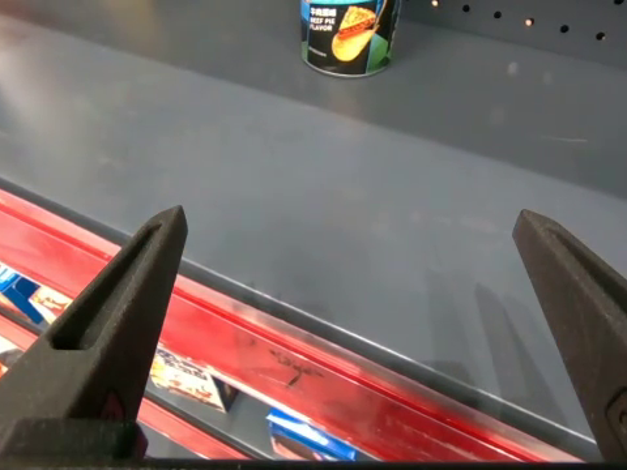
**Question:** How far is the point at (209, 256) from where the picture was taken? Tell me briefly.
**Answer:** In camera coordinates, the point at (209, 256) has a depth of 19.4 centimetres.

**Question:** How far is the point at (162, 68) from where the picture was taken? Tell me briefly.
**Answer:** In camera coordinates, the point at (162, 68) has a depth of 28.1 centimetres.

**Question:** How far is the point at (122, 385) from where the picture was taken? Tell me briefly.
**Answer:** In camera coordinates, the point at (122, 385) has a depth of 8.2 centimetres.

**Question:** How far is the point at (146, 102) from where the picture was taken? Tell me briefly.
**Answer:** In camera coordinates, the point at (146, 102) has a depth of 26.3 centimetres.

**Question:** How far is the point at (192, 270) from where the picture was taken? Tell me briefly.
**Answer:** In camera coordinates, the point at (192, 270) has a depth of 19.1 centimetres.

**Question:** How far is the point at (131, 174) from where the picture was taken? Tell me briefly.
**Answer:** In camera coordinates, the point at (131, 174) has a depth of 22.4 centimetres.

